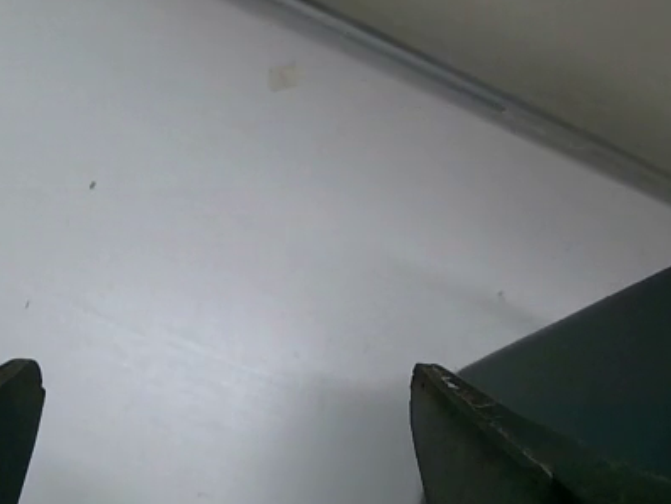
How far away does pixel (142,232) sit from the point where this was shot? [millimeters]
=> 482 millimeters
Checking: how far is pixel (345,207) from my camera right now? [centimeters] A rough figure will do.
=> 56 centimeters
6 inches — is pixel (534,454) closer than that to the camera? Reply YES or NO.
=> YES
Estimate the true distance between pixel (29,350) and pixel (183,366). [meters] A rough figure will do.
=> 0.11 meters
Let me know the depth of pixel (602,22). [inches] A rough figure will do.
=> 24 inches
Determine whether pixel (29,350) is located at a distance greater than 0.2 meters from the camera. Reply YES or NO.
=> YES
